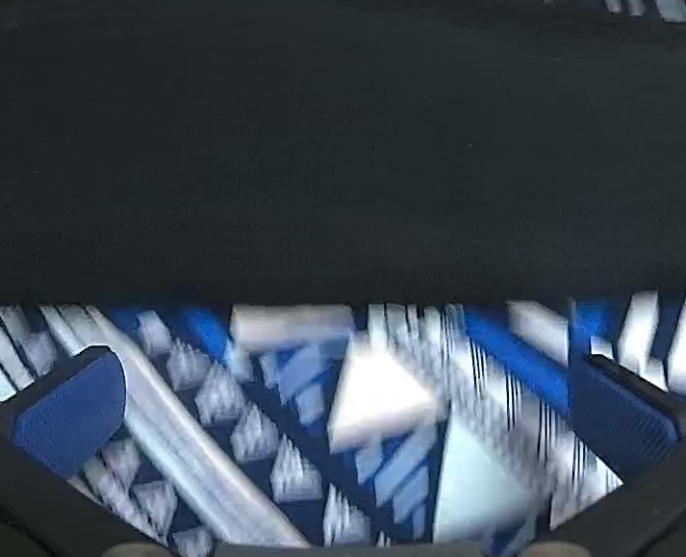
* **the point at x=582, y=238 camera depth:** 23cm
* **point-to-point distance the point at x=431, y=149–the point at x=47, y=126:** 14cm
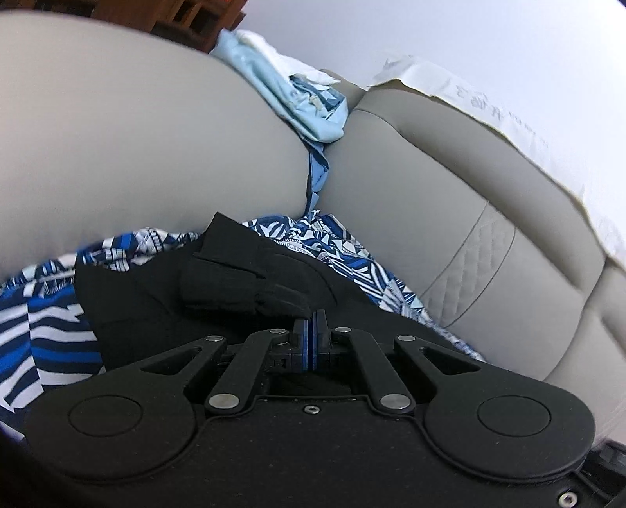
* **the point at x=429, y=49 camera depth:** 65cm
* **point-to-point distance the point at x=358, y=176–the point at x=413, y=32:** 57cm
